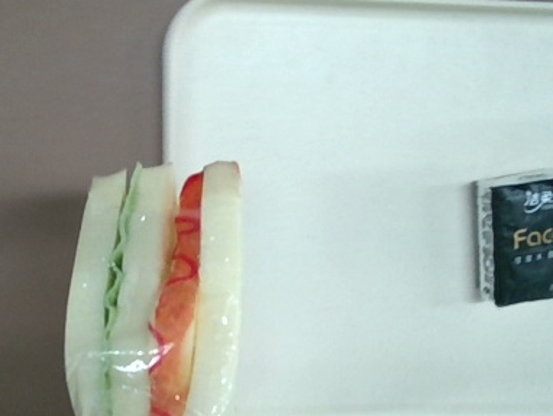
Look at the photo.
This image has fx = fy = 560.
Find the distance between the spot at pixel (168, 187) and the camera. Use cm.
18.4

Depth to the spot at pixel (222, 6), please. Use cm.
31.2

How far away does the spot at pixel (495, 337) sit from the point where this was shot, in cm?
37.2

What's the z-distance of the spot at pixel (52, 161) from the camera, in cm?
31.1

